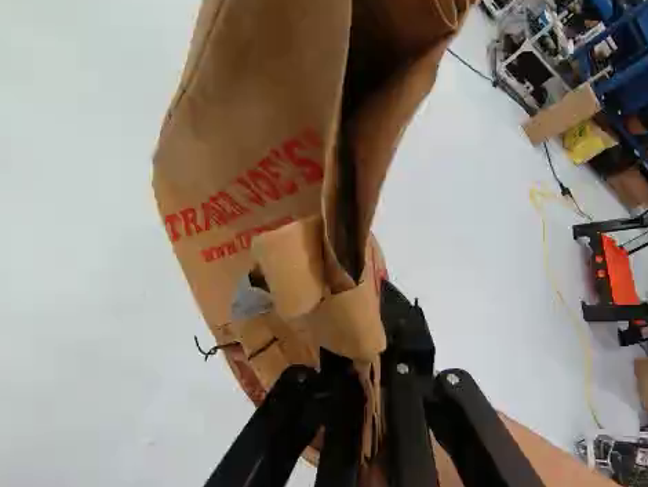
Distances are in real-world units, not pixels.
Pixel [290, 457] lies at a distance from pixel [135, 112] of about 116.5 centimeters.
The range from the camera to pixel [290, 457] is 11.7 centimeters.
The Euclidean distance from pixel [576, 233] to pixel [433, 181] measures 143.4 centimeters.
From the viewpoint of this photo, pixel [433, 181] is 160.0 centimeters away.
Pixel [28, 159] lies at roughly 88.5 centimeters from the camera.
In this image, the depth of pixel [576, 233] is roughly 216.2 centimeters.
